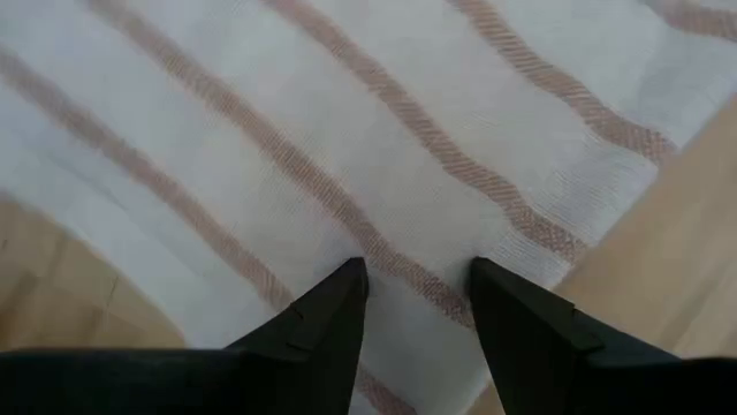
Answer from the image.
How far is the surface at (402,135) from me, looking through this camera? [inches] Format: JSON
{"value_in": 4.3}
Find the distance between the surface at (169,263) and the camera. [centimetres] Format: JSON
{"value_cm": 11.6}
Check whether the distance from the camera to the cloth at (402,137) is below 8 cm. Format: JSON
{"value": false}
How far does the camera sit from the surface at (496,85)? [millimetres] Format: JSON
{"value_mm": 107}
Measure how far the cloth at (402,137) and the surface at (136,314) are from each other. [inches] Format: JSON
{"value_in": 4.0}
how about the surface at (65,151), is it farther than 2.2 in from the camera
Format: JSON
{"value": true}
